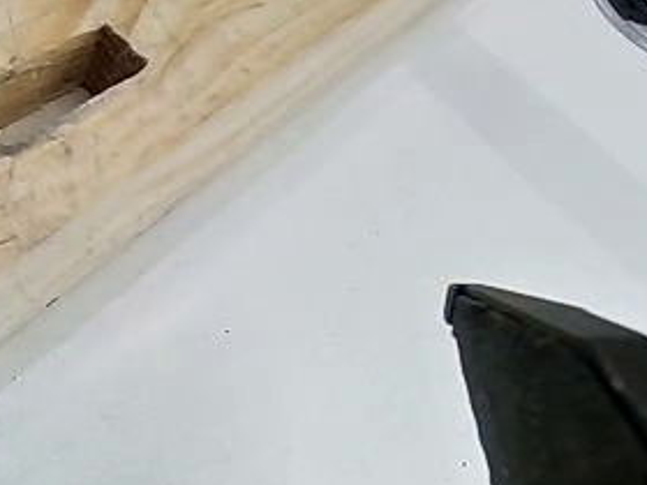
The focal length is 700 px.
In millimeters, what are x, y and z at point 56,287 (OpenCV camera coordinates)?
(-53, 9, 133)

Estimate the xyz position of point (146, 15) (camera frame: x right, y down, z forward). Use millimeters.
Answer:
(-40, -52, 157)

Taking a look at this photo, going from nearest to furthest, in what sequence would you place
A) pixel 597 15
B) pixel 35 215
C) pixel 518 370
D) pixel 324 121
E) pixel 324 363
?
1. pixel 518 370
2. pixel 35 215
3. pixel 324 363
4. pixel 324 121
5. pixel 597 15

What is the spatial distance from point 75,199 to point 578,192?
0.162 m

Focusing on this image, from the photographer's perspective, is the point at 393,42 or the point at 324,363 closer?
the point at 324,363

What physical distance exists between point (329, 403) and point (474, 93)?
0.125 m

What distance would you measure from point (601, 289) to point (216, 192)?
11.3cm

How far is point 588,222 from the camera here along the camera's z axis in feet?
0.732

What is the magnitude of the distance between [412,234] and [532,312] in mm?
104

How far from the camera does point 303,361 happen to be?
0.156 m

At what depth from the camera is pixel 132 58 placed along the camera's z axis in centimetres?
15.0

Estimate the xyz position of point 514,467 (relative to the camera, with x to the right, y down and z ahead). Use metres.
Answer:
(0.022, 0.026, 0.085)

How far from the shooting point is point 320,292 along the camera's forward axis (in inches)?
6.58

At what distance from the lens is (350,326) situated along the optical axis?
166 millimetres

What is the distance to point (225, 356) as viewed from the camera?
0.148 m

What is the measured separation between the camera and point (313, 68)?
180mm

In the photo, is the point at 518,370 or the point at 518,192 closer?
the point at 518,370

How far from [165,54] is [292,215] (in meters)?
0.050

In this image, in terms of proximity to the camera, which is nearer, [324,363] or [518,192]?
[324,363]

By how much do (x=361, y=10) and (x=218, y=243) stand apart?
0.075 meters

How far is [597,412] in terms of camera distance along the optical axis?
0.225ft

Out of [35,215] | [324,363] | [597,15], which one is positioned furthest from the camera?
[597,15]

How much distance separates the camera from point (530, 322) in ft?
0.274
